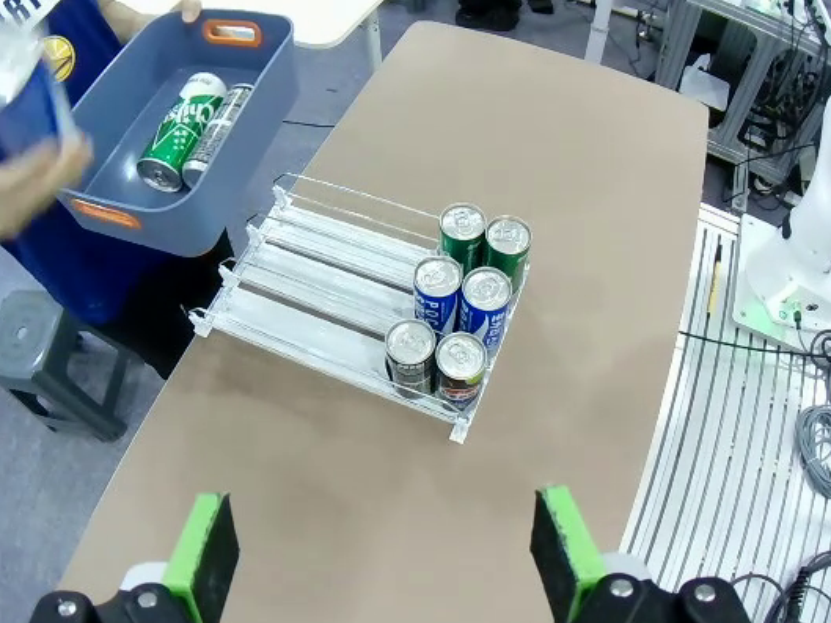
Do you know how wide the blue beverage can at pixel (437, 273) is?
A. 0.4in
B. 1.7in
C. 0.9in
D. 0.2in
Answer: B. 1.7in
Estimate the distance between the camera and the blue beverage can at pixel (437, 273).
A. 50.6in
B. 23.0in
C. 10.5in
Answer: B. 23.0in
For the log: distance between the green can at pixel (462, 222) and the blue beverage can at pixel (437, 273)?
A. 9.8in
B. 1.6in
C. 2.9in
D. 5.3in
Answer: C. 2.9in
